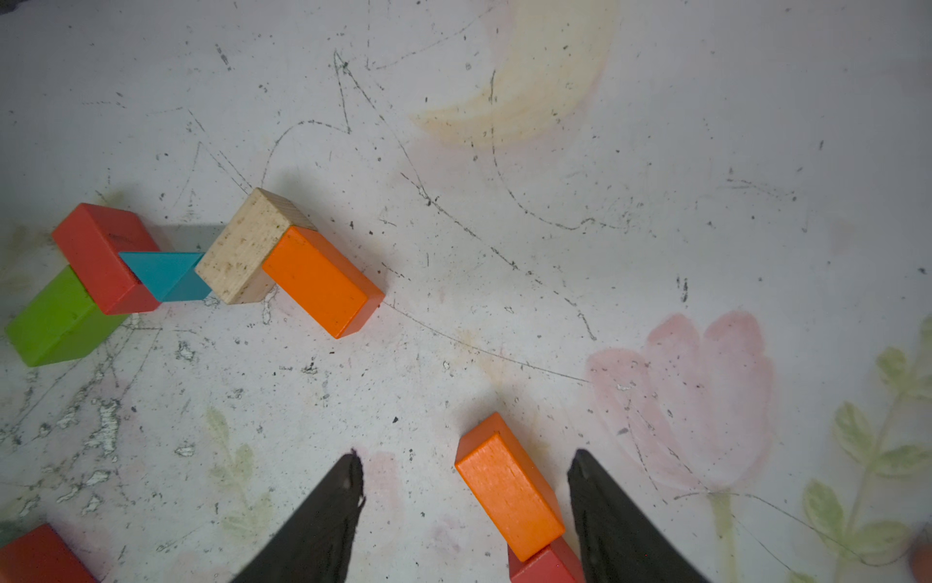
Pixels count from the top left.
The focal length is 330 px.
Input: Tell me the horizontal and vertical moves to align the end effector with the orange block near column 306, row 264. (in cm) Roughly is fine. Don't use digits.
Output: left by nine centimetres, up by two centimetres
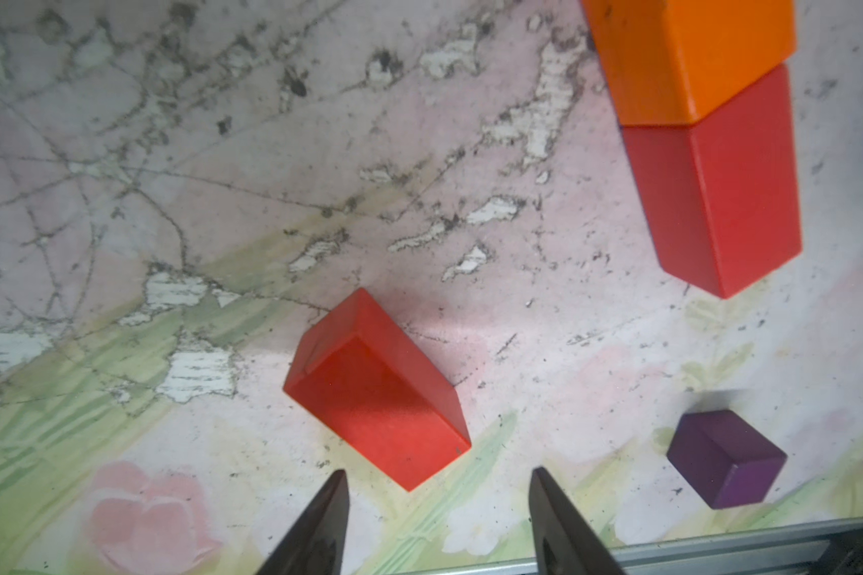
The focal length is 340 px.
Input: Tell me the horizontal and vertical moves to align the end effector with the orange brick near column 681, row 51. (in cm) Roughly is fine. Don't use digits.
Output: right by six centimetres, up by ten centimetres
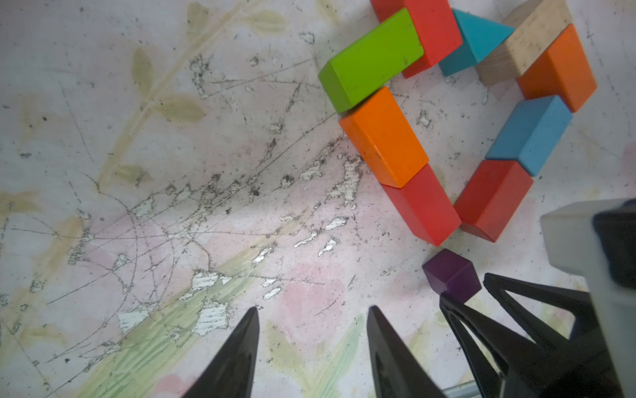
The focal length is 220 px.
Input: Tell me the horizontal and vertical moves to align the end effector with the orange brick near column 378, row 130. (in cm) Roughly is fine. Don't use digits.
Output: right by four centimetres, up by six centimetres
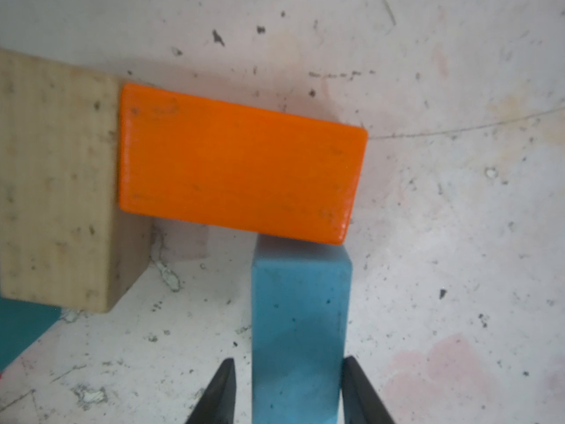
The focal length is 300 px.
Input: Tell me the horizontal and vertical moves to align the end effector with the blue brick near column 300, row 271. (in cm) Roughly is fine. Don't use digits.
Output: right by zero centimetres, up by four centimetres
